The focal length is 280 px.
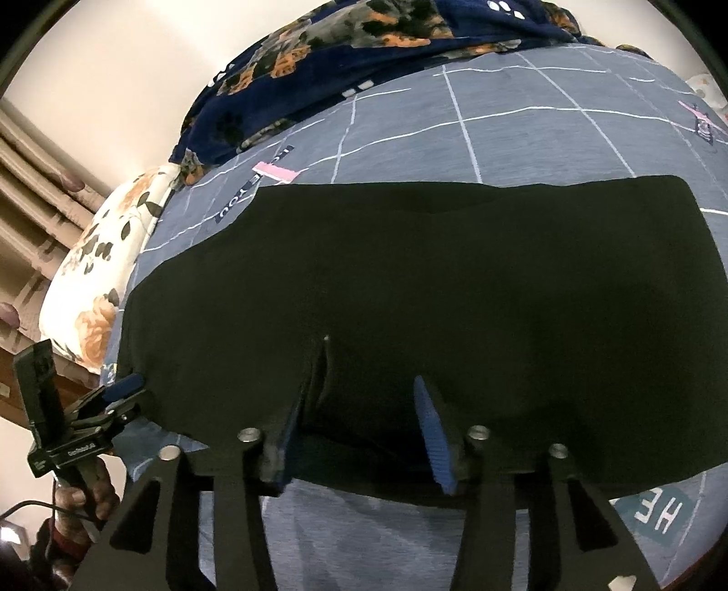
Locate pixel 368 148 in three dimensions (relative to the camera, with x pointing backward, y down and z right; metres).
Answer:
(-0.240, -0.154, 0.007)

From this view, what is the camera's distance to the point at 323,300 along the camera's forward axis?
0.539 ft

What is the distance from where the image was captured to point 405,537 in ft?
0.312

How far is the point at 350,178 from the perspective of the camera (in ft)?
0.756

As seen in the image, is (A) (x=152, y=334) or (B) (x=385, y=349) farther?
(A) (x=152, y=334)

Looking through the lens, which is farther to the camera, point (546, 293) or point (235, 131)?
point (235, 131)

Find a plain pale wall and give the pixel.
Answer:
[128, 59]

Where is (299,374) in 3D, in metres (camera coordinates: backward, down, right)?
(-0.152, 0.037, -0.035)

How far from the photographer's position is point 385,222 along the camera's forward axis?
0.168m

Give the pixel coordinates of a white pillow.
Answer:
(100, 268)

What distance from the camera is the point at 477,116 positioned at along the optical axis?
196 millimetres

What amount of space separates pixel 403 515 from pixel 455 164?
0.227 m

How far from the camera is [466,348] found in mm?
119

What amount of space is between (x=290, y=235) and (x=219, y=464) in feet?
0.581

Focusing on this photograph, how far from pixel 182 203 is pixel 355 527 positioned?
62.9 centimetres

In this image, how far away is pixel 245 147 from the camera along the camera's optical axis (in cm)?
41.6

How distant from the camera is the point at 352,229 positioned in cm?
17.8

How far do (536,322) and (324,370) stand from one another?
107 millimetres

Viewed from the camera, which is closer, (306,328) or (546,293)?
(546,293)
